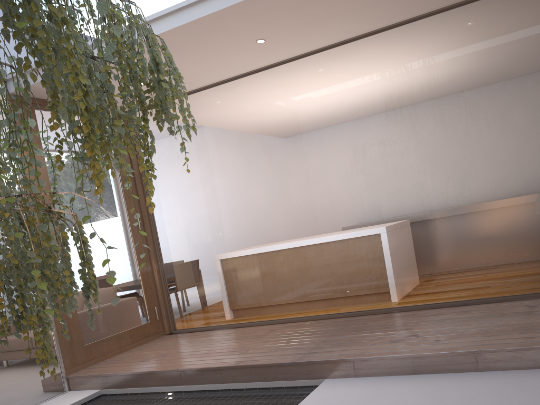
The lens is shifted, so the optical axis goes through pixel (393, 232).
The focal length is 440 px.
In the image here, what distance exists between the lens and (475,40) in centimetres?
356

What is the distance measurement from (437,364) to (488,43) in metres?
2.49

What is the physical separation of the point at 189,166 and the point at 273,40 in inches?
67.8

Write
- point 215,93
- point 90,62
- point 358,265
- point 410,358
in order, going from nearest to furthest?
point 90,62 → point 410,358 → point 358,265 → point 215,93

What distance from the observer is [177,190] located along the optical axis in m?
4.68

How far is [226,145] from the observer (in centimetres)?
443

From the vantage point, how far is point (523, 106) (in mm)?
3502

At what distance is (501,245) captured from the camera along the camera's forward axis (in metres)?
3.67

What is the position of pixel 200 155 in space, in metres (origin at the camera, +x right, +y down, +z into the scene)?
(-2.01, -0.79, 4.54)

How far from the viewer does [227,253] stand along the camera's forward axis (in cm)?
457

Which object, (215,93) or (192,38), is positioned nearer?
(192,38)

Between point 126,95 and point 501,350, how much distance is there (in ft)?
7.34

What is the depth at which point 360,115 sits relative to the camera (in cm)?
394

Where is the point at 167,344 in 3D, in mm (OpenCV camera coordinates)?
(-2237, 1108, 4403)

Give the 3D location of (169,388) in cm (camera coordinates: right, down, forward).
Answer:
(-176, 123, 350)

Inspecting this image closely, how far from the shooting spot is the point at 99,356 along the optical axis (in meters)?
4.16

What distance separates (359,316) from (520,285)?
4.75 feet

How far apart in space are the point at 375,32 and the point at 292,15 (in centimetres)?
81

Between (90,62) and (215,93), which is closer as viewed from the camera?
(90,62)

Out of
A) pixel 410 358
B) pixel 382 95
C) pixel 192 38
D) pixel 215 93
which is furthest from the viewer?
pixel 215 93

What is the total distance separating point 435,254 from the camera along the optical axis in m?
3.86

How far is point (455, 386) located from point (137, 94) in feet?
6.91

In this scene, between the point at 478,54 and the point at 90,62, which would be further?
the point at 478,54
